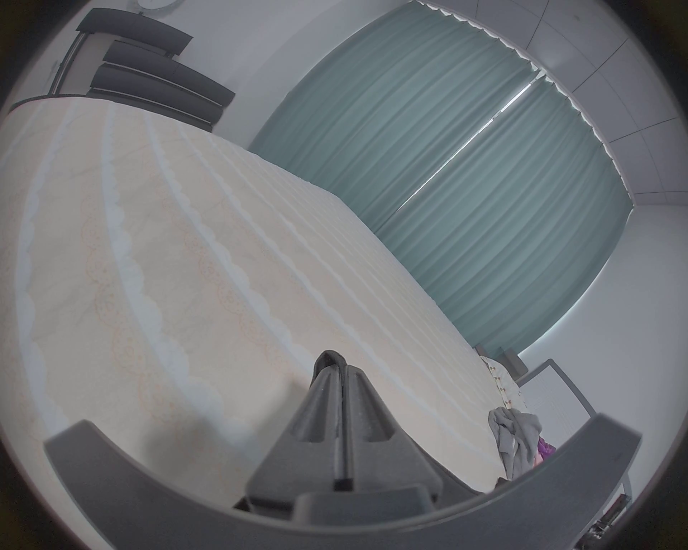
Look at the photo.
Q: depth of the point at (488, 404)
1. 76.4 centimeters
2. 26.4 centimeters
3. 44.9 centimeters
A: 3. 44.9 centimeters
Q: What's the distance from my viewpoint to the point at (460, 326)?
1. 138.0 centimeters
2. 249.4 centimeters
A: 1. 138.0 centimeters
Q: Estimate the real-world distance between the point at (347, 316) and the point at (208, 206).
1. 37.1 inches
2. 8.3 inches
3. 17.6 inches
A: 2. 8.3 inches
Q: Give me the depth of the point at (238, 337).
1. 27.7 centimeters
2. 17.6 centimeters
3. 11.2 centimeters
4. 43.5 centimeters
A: 3. 11.2 centimeters
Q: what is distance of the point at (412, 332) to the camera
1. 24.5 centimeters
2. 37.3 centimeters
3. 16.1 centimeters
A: 2. 37.3 centimeters
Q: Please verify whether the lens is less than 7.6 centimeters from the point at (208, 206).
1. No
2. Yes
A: 1. No
